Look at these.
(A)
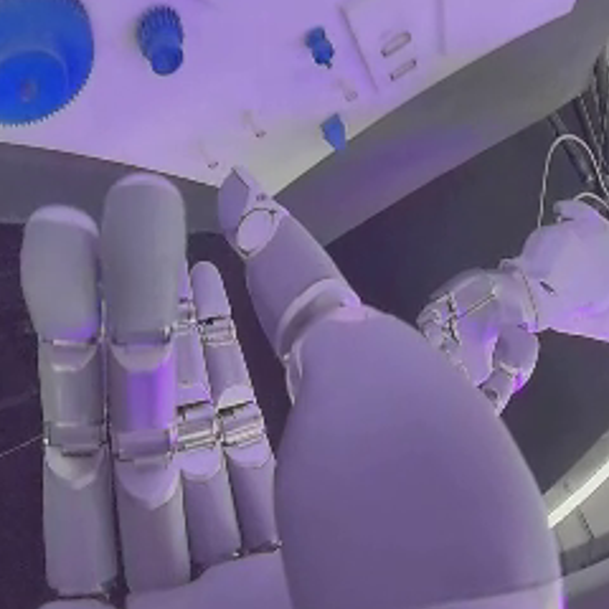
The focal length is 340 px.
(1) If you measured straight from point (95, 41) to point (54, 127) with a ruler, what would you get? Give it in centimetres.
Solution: 5.7
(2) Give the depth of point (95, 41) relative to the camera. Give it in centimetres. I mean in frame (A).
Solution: 12.9
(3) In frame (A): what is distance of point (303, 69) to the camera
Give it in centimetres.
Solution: 22.8
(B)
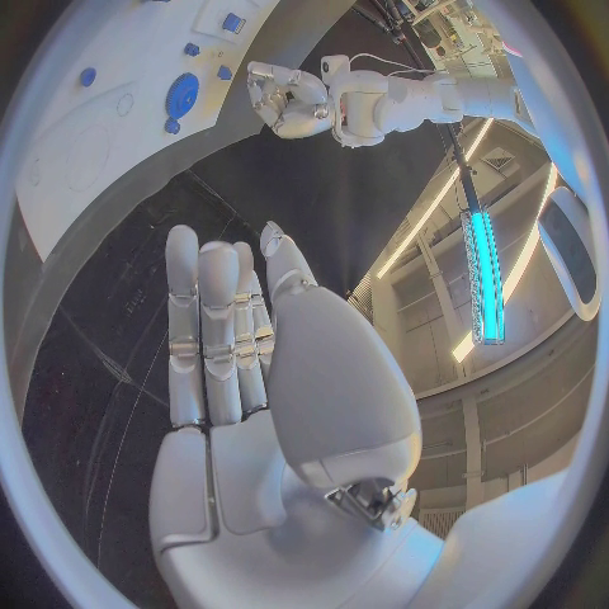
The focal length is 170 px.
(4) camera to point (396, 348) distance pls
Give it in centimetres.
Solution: 229.4
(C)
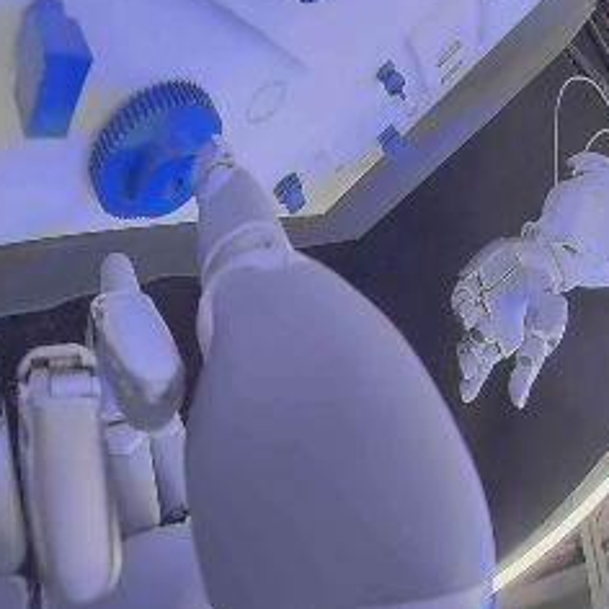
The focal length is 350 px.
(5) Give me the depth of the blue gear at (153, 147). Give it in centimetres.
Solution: 11.7
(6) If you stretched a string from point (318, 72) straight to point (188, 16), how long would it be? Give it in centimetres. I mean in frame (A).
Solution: 11.6
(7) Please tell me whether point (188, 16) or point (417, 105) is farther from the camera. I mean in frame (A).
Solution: point (417, 105)
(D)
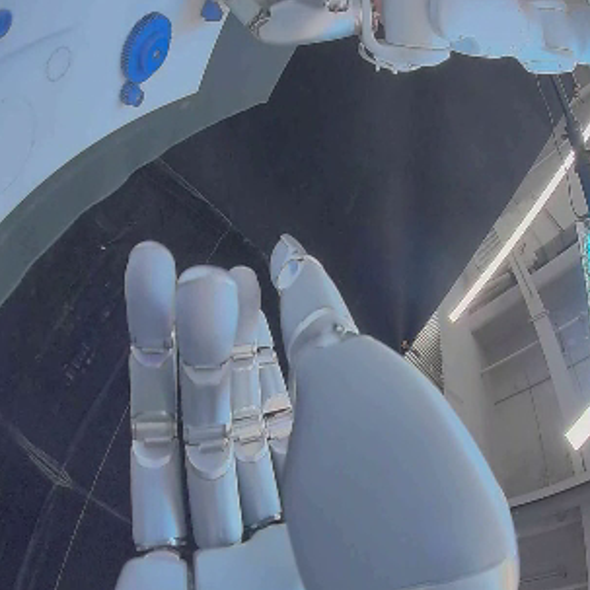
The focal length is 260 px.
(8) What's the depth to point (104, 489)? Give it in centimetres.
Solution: 52.4
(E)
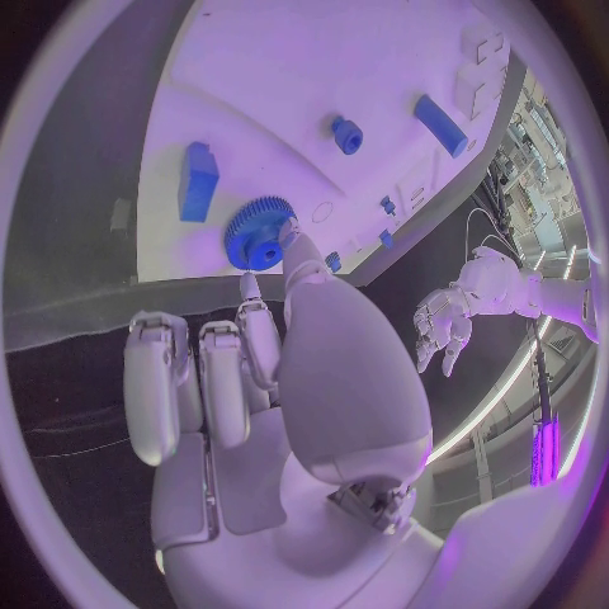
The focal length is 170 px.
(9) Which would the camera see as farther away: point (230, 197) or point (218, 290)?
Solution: point (218, 290)
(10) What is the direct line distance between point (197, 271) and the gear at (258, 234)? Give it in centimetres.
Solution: 7.0
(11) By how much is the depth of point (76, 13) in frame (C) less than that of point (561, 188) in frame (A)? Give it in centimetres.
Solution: 57.6
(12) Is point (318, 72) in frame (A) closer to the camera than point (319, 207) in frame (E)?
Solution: Nope.
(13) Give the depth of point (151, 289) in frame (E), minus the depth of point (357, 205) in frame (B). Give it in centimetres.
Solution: -98.3
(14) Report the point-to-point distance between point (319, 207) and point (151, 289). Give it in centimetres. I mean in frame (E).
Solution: 16.6
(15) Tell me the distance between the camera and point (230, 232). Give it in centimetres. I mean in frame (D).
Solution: 115.5
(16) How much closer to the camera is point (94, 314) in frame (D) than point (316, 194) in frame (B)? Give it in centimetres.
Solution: 31.8
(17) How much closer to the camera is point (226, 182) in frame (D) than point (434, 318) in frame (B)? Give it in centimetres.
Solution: 113.2
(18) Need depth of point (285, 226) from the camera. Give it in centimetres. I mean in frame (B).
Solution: 111.0
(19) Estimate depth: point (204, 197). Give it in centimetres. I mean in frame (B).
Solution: 91.8
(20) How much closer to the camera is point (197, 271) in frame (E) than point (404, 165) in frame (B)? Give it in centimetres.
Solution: 81.4
